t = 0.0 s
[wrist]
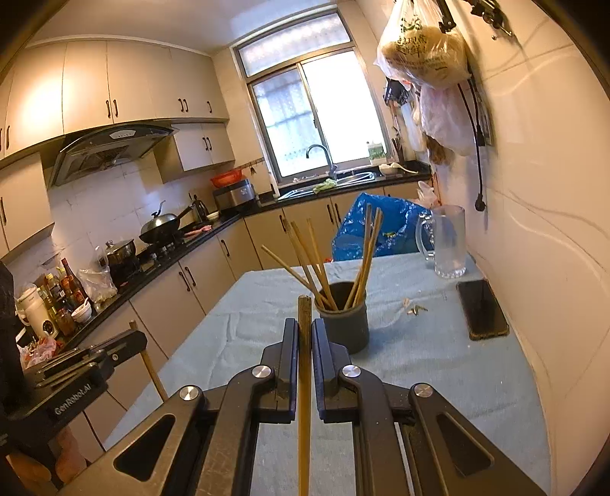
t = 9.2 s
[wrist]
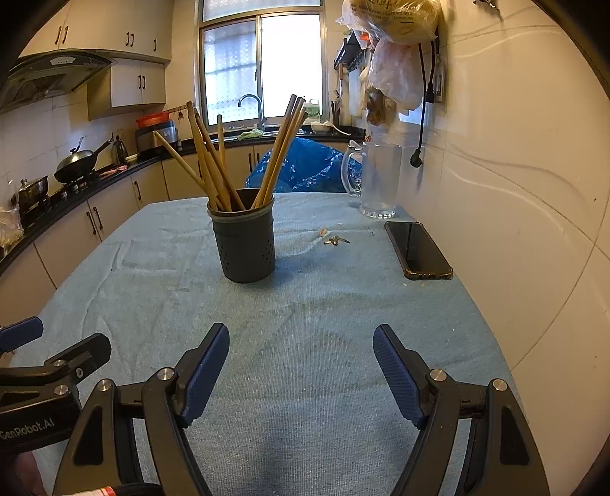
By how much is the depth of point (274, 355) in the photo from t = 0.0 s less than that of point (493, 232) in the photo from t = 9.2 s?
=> 229 mm
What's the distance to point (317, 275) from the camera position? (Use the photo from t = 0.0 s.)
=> 371 mm
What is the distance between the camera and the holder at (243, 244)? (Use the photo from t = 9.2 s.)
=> 265 mm
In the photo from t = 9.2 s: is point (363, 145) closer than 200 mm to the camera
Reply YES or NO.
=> NO
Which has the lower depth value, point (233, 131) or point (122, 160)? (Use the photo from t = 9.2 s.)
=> point (122, 160)
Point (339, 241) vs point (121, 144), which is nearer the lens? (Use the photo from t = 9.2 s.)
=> point (339, 241)
